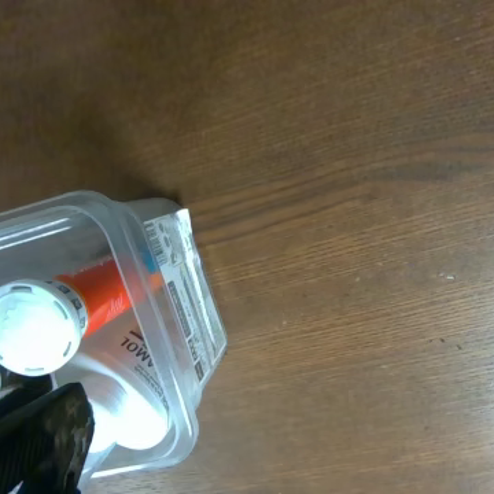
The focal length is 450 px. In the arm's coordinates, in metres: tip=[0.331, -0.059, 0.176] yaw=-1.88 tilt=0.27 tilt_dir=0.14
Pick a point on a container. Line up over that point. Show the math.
Container: pixel (50, 239)
Where the gripper would land: (339, 247)
Offset right in the picture ≈ -0.195 m
Offset up in the picture ≈ 0.001 m
Picture right, in the arm's axes = (cos(yaw), sin(yaw)) = (cos(-1.88), sin(-1.88)) = (-0.304, -0.953)
Picture up, in the arm's axes = (-sin(yaw), cos(yaw)) = (0.953, -0.304)
Move = offset right × picture right + offset up × picture up = -0.195 × (-0.304, -0.953) + 0.001 × (0.953, -0.304) = (0.060, 0.186) m
Goal = tip + move = (0.331, -0.059) + (0.060, 0.186) = (0.391, 0.127) m
Length of the move = √(0.060² + 0.186²) = 0.195 m
Already lined up (within 0.02 m)? 0.195 ≥ 0.02, so no
